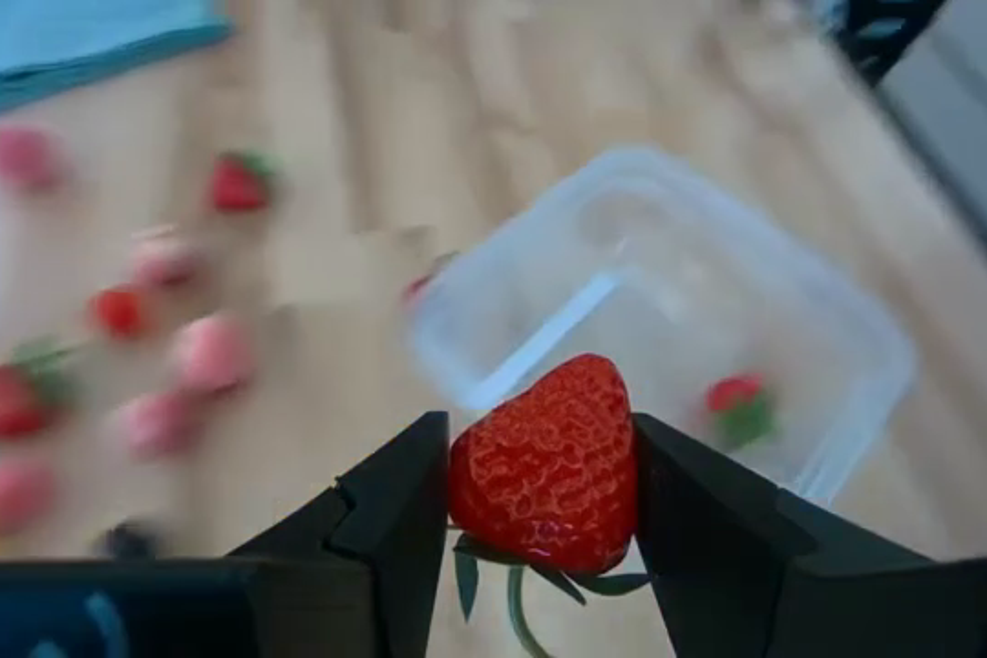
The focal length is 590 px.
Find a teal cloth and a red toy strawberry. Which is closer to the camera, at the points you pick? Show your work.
Teal cloth: at (39, 46), depth ≈ 36.5 cm
Red toy strawberry: at (545, 466), depth ≈ 9.0 cm
Compare the depths: 9.0 < 36.5
Closer: red toy strawberry
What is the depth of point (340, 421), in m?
0.281
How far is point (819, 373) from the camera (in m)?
0.326
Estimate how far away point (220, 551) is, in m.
0.247
